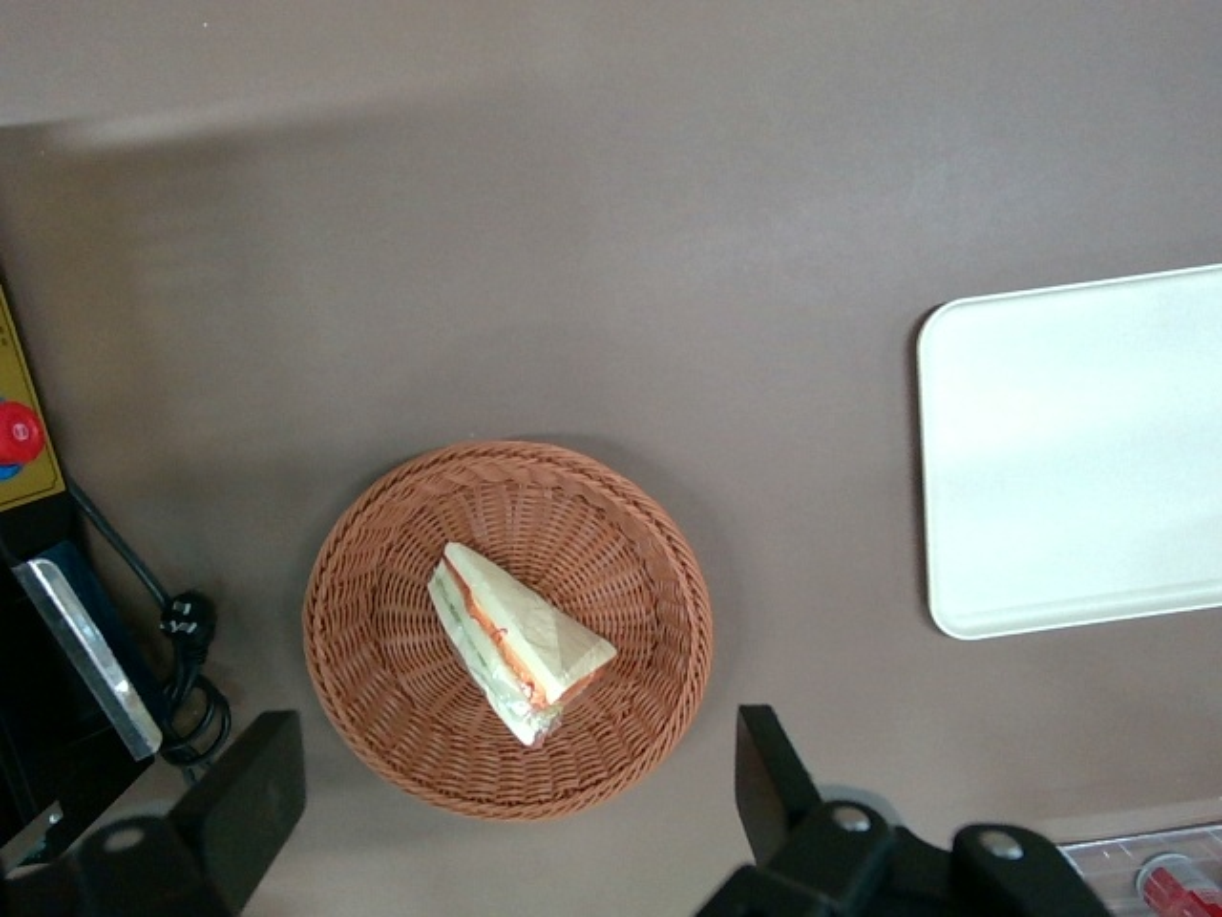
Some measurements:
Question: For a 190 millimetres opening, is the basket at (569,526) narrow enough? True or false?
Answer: false

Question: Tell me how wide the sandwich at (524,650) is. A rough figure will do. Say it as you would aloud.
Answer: seventy-two millimetres

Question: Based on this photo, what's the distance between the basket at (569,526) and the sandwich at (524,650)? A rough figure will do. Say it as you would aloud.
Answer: one hundred nine millimetres

